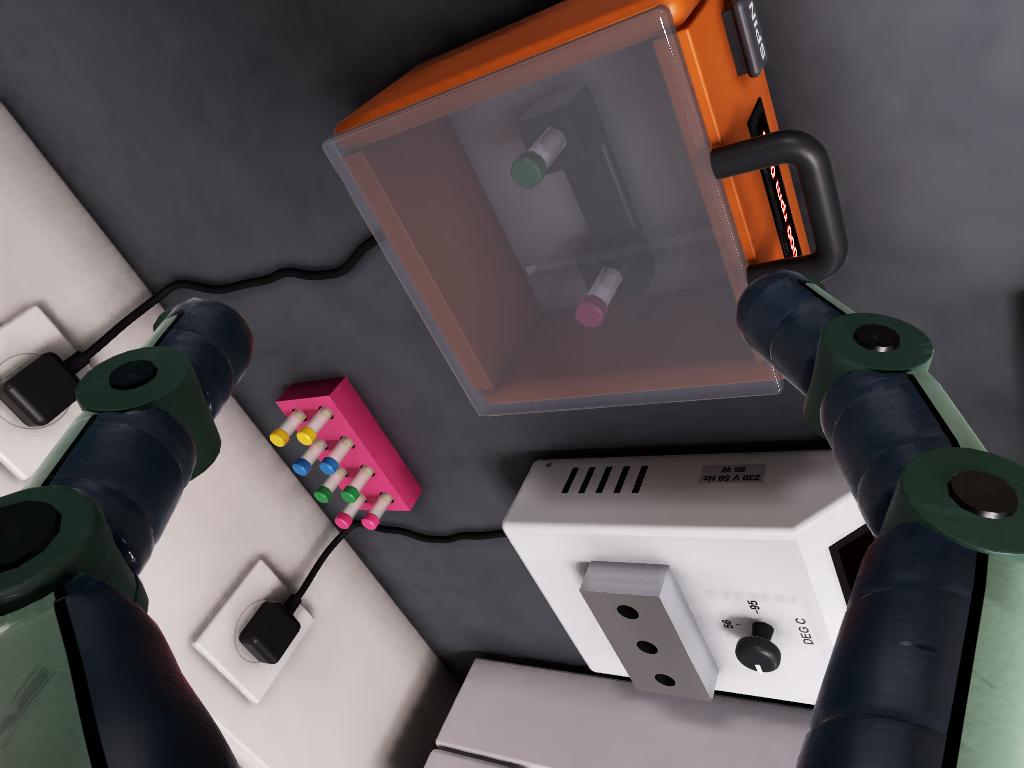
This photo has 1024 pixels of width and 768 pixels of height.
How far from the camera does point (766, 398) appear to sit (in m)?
0.406

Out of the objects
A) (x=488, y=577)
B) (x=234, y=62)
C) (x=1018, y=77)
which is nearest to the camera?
(x=1018, y=77)

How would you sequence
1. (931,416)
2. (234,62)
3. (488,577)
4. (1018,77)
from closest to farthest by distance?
(931,416), (1018,77), (234,62), (488,577)

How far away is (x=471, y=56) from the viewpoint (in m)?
0.286

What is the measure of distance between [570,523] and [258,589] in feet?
1.038

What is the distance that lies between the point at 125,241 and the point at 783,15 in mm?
470

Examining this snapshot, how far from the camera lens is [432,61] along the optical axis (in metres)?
0.330

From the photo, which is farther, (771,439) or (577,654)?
(577,654)

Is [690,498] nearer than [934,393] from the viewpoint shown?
No

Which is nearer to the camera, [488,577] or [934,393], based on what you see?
[934,393]

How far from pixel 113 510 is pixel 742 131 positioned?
0.810 feet

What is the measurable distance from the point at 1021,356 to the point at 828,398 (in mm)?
326

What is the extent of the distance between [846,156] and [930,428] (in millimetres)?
283

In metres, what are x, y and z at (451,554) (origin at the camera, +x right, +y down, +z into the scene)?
(-0.053, 0.150, 0.653)

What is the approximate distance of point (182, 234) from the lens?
51.5 centimetres

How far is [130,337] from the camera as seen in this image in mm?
557

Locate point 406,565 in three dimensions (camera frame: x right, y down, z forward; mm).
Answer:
(-99, 171, 700)

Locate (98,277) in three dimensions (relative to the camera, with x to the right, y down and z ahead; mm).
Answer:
(-301, -78, 541)

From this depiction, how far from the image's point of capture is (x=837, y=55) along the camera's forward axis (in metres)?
0.286

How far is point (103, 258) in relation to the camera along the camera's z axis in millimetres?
545

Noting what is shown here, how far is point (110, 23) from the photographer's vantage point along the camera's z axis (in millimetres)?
419

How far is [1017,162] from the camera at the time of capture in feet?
0.936

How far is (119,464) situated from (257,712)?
0.636 meters
